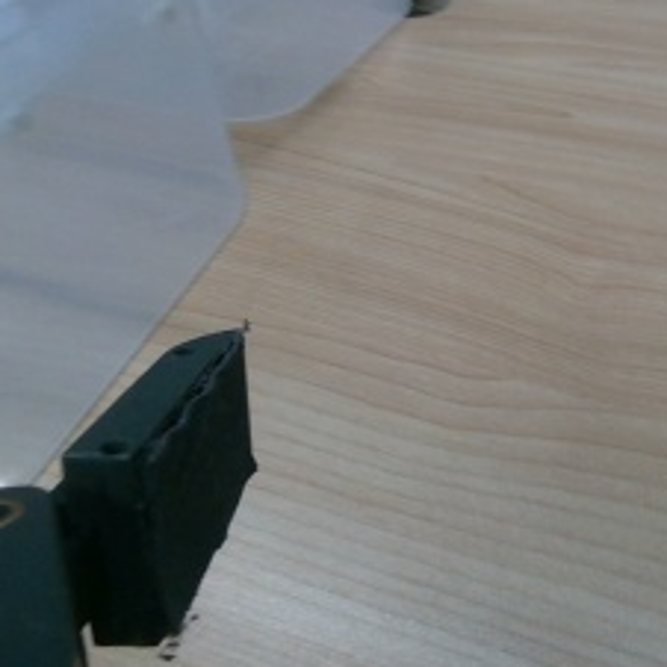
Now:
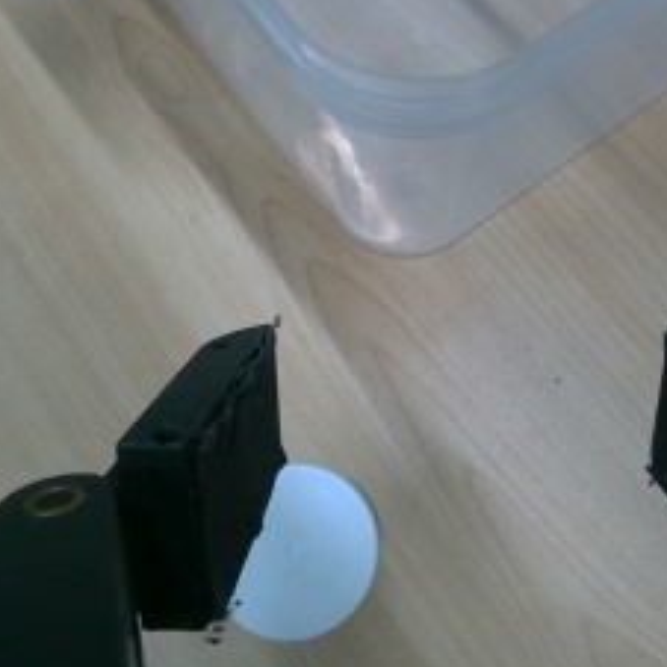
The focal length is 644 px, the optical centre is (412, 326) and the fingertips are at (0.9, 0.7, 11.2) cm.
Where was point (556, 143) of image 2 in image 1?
[112, 350]
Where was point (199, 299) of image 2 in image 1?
out of view
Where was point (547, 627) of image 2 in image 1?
out of view
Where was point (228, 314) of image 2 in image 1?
out of view
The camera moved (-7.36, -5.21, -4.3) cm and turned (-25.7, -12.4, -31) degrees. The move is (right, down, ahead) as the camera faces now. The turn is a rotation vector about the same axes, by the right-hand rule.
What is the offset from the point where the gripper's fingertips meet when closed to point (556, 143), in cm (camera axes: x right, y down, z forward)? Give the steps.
Same point in image 1: (112, 350)
Lens distortion: small
With the camera's turn undone = (112, 350) rotated by (25.7, 12.4, 31) degrees = (348, -70)
Shift in y = -70 - 143 = -213 px
Pixels from centre = -70 - 326 = -396 px
Depth = (focal length · move down - pixels from centre · move ahead) / shift = (644 · (-5.21) - (-396) · (-4.3)) / (-213) = (-3355.24 - 1702.8) / (-213) = -5058.04 / (-213) = 23.7 cm
Right of the camera = (x - centre x) · depth / focal length = (556 - 412) · 23.7 / 644 = 5.3 cm
Down from the camera = (y - centre y) · depth / focal length = (143 - 326) · 23.7 / 644 = -6.7 cm
Offset = (right, down, depth) - fingertips = (5.3, -6.7, 23.7) - (0.9, 0.7, 11.2) = (4.4, -7.4, 12.5) cm
Between the fingers? no
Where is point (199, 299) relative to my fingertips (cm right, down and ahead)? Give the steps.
Same point in image 1: out of view, so can't triangulate
Depth ≈ 21.9 cm
Right of the camera = (x - centre x) · depth / focal length = (199 - 412) · 21.9 / 644 = -7.2 cm
Down from the camera = (y - centre y) · depth / focal length = (299 - 326) · 21.9 / 644 = -0.9 cm
Offset = (right, down, depth) - fingertips = (-7.2, -0.9, 21.9) - (0.9, 0.7, 11.2) = (-8.1, -1.6, 10.7) cm
Between the fingers? no
